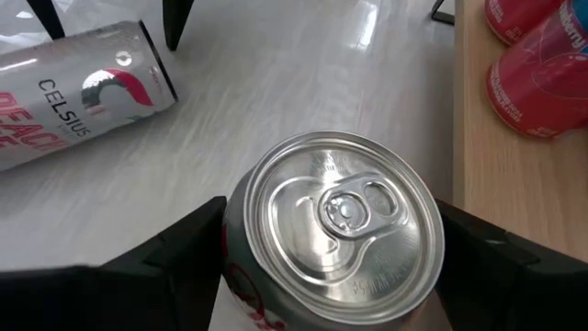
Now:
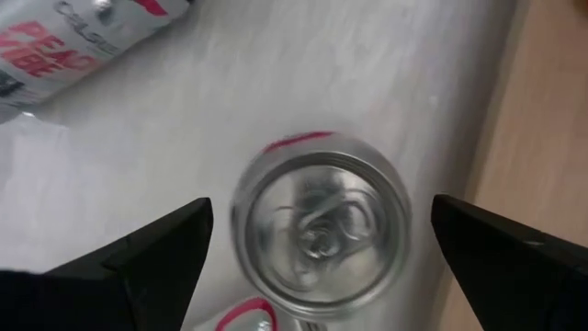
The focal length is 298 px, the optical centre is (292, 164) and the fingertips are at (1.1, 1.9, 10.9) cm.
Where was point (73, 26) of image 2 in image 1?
[51, 102]
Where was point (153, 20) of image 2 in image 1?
[138, 109]
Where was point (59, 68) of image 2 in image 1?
[13, 142]
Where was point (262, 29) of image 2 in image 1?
[236, 131]
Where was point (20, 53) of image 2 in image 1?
out of view
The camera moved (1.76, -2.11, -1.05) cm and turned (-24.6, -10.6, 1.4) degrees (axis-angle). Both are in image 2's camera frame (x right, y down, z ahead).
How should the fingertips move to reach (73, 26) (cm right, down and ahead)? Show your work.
Match in image 1: (51, 102)
Lens distortion: small
With the camera's turn undone = (51, 102) rotated by (24.6, 10.6, -1.4) degrees = (94, -29)
Parallax in y = -29 - 26 = -55 px
Pixels from centre = -29 - 164 = -193 px
Depth = (focal length * move down - pixels from centre * move ahead) / parallax = (298 * (-2.11) - (-193) * (-1.05)) / (-55) = (-628.78 - 202.65) / (-55) = -831.43 / (-55) = 15.1 cm
Right of the camera = (x - centre x) * depth / focal length = (73 - 292) * 15.1 / 298 = -11.1 cm
Down from the camera = (y - centre y) * depth / focal length = (26 - 164) * 15.1 / 298 = -7.0 cm
From the fingertips = (right, down, depth) - fingertips = (-11.1, -7.0, 15.1) - (1.1, 1.9, 10.9) = (-12.2, -8.9, 4.2) cm
Is that point where the fingertips would close? no
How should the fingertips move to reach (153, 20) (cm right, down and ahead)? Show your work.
Match in image 1: (138, 109)
Lens distortion: small
With the camera's turn undone = (138, 109) rotated by (24.6, 10.6, -1.4) degrees = (179, -29)
Parallax in y = -29 - 20 = -49 px
Pixels from centre = -29 - 164 = -193 px
Depth = (focal length * move down - pixels from centre * move ahead) / parallax = (298 * (-2.11) - (-193) * (-1.05)) / (-49) = (-628.78 - 202.65) / (-49) = -831.43 / (-49) = 17.0 cm
Right of the camera = (x - centre x) * depth / focal length = (153 - 292) * 17.0 / 298 = -7.9 cm
Down from the camera = (y - centre y) * depth / focal length = (20 - 164) * 17.0 / 298 = -8.2 cm
From the fingertips = (right, down, depth) - fingertips = (-7.9, -8.2, 17.0) - (1.1, 1.9, 10.9) = (-9.0, -10.1, 6.1) cm
Is that point where the fingertips would close? no
